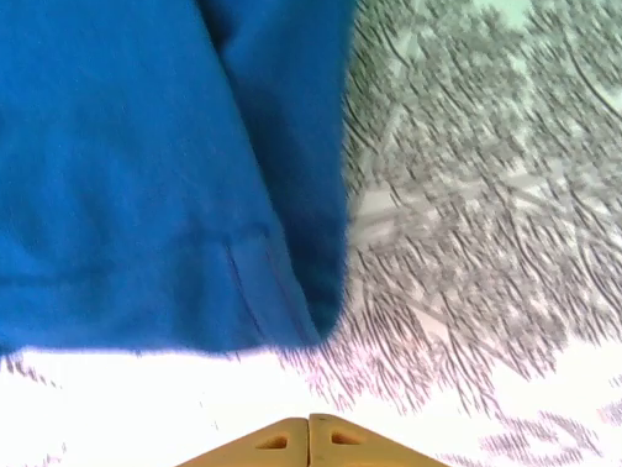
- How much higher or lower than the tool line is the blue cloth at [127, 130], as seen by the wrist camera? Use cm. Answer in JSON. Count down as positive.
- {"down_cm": -5.0}
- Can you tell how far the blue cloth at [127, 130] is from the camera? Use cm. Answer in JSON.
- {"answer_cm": 11.2}
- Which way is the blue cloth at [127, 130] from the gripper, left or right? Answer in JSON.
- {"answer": "left"}
